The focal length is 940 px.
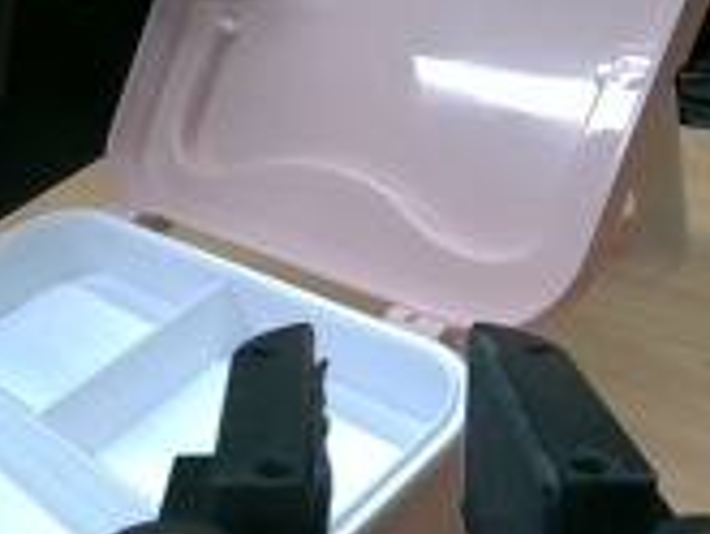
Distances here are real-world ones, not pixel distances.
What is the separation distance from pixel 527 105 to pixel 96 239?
0.544 ft

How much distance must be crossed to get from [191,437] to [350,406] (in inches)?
1.94

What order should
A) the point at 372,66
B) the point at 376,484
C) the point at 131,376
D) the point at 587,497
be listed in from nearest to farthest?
the point at 587,497 < the point at 376,484 < the point at 131,376 < the point at 372,66

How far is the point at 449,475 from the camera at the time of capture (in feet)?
0.714

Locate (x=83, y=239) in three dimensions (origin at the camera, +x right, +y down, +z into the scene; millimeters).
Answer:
(-104, -10, 356)

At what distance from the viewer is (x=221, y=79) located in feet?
1.254

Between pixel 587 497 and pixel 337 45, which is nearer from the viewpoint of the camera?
pixel 587 497

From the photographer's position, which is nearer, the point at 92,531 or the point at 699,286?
the point at 92,531

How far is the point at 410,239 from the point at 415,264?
0.037ft

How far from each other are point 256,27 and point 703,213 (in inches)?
10.07

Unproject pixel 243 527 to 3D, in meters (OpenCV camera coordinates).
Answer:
(-0.009, 0.020, 0.072)

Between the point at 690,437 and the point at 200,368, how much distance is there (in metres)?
0.198

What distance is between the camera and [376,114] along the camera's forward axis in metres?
0.333

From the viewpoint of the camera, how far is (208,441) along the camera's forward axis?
10.66 inches

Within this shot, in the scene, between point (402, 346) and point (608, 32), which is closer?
point (402, 346)

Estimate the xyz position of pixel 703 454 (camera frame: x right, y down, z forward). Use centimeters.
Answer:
(13.3, 7.2, 36.0)

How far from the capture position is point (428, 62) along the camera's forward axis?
329mm

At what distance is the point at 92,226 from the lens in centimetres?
35.3

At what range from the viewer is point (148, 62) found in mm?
392

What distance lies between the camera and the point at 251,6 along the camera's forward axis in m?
0.381

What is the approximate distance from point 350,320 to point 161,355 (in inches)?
2.52

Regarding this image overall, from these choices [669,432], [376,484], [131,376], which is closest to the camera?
[376,484]

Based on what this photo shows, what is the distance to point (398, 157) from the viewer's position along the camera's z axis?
0.321m
